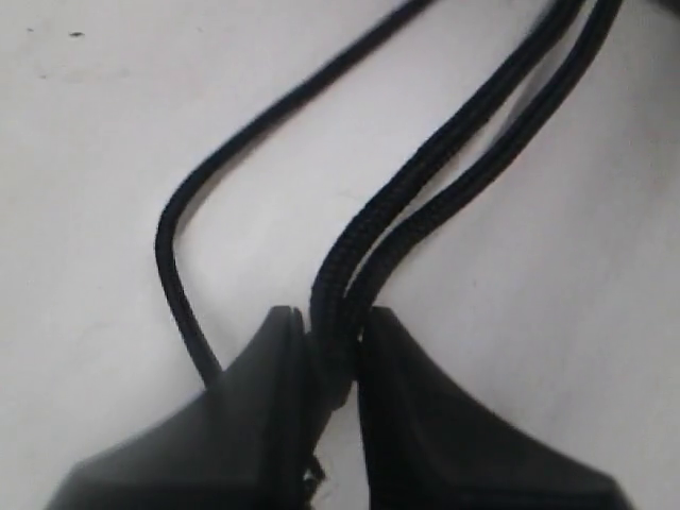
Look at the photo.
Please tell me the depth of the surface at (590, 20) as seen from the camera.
24 centimeters.

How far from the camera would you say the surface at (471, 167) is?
23 centimeters.

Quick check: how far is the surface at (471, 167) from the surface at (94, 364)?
18 centimeters.

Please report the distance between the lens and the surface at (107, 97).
24 centimeters.

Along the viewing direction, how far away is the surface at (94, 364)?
22 centimeters.

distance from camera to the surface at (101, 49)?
24 centimeters.

